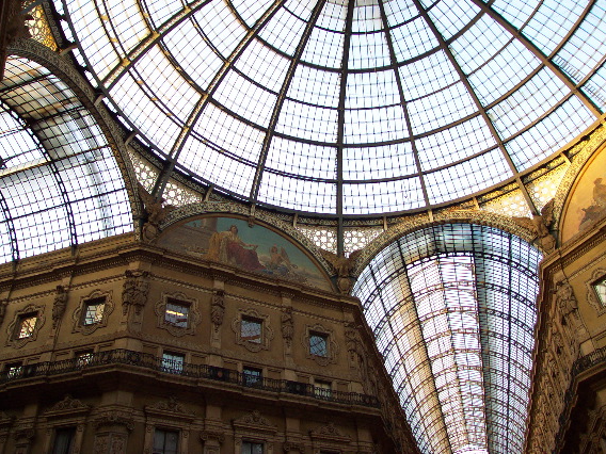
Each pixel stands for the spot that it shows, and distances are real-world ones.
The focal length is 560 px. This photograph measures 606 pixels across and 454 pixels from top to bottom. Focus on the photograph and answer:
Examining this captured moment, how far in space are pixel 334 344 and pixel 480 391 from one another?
4258 cm

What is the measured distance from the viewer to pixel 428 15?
36.3 metres

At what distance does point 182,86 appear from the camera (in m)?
34.0

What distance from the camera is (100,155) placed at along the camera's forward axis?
3147 cm

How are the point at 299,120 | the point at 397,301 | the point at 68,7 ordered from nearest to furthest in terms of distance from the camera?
1. the point at 68,7
2. the point at 299,120
3. the point at 397,301

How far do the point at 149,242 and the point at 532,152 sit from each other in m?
24.6

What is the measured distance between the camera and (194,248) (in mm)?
31683

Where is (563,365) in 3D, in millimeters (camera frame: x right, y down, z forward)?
(15840, 8396, 34282)

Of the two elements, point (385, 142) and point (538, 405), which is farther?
point (538, 405)

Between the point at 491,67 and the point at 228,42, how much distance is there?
17100mm

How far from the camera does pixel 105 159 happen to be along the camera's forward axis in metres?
31.5

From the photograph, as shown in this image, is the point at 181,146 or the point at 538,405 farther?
the point at 538,405

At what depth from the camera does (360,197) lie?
39.8 metres

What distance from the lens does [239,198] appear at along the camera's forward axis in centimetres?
3594

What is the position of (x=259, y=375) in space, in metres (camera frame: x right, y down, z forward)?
(-2.19, 7.51, 28.09)

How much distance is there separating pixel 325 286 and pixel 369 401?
798cm

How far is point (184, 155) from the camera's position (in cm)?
3436

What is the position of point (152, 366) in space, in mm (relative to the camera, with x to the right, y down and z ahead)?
(-6827, 6295, 25040)

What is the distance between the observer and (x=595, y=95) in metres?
33.2

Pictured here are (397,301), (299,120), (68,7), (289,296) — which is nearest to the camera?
(68,7)

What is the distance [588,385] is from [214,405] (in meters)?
17.6

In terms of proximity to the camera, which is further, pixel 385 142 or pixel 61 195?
pixel 385 142

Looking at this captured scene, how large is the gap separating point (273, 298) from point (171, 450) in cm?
1020
